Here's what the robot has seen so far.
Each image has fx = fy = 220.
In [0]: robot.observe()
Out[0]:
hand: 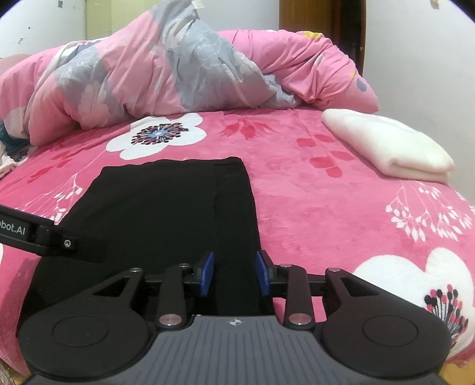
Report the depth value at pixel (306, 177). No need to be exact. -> 313 mm
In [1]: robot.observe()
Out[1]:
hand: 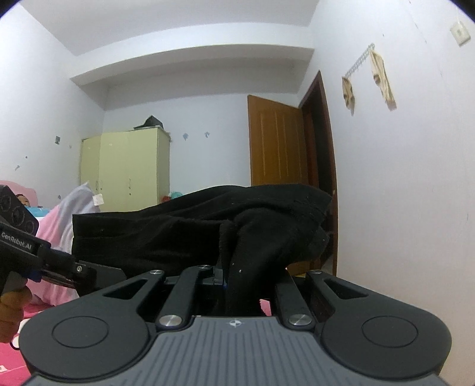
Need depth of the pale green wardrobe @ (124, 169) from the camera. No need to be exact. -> 2164 mm
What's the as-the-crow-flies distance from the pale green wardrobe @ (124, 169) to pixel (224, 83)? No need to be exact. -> 1639 mm
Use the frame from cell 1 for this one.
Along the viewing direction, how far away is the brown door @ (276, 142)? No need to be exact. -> 2306 mm
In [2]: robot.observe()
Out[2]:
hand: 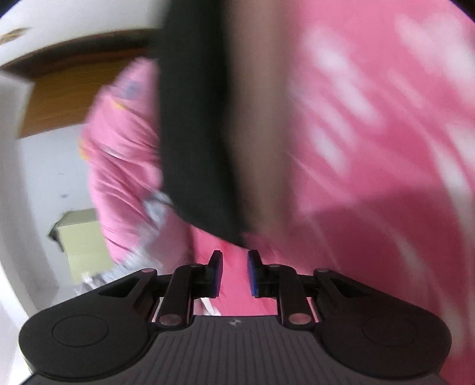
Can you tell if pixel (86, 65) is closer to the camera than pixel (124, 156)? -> no
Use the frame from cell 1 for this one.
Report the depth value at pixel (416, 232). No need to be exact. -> 738 mm
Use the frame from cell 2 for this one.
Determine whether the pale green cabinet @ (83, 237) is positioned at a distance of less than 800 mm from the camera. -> no
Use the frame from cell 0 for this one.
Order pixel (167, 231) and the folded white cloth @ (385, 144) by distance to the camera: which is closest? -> pixel (167, 231)
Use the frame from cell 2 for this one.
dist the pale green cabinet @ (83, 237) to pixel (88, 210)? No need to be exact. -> 345 mm
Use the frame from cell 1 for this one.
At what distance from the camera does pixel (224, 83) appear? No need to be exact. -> 2556 mm
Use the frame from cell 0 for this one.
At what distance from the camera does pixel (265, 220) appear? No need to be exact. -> 230 mm
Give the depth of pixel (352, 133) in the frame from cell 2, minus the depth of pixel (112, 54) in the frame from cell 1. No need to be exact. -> -1648 mm
